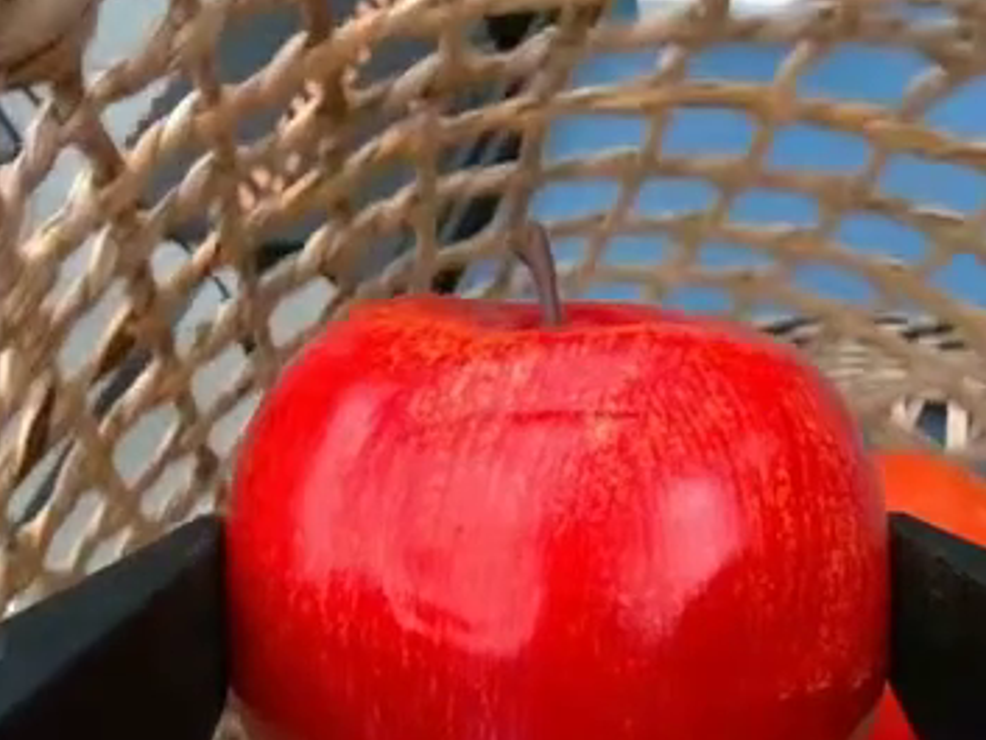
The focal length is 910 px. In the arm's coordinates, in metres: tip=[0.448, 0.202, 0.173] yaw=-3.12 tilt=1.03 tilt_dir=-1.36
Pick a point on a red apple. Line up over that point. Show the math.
Red apple: at (551, 598)
Where the gripper would land: (551, 565)
Error right in the picture ≈ 0.005 m
Error up in the picture ≈ -0.017 m
Picture right, in the arm's axes = (cos(yaw), sin(yaw)) = (cos(-3.12), sin(-3.12)) = (-1.000, -0.022)
Picture up, in the arm's axes = (-sin(yaw), cos(yaw)) = (0.022, -1.000)
Move = error right * picture right + error up * picture up = 0.005 * (-1.000, -0.022) + (-0.017) * (0.022, -1.000) = (-0.005, 0.017) m
Goal = tip + move = (0.448, 0.202) + (-0.005, 0.017) = (0.443, 0.219) m
Distance to move = sqrt((-0.005)^2 + 0.017^2) = 0.018 m
Lined up before moving (within 0.02 m)? 0.018 < 0.02, so yes
